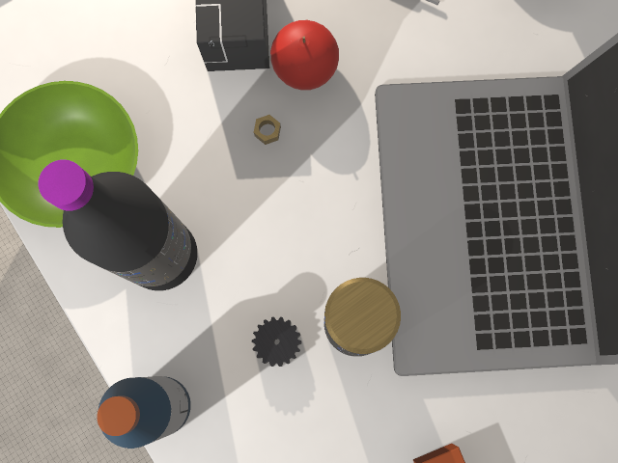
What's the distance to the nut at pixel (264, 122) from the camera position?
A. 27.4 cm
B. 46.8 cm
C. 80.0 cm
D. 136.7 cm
C
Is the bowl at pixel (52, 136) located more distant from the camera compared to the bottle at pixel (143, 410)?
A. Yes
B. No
A
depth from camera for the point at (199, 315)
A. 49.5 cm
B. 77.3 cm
B
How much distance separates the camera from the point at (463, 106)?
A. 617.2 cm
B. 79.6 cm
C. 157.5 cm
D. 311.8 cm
B
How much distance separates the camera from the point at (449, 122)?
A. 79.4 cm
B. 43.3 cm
A
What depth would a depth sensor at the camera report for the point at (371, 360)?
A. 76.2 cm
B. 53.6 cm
A
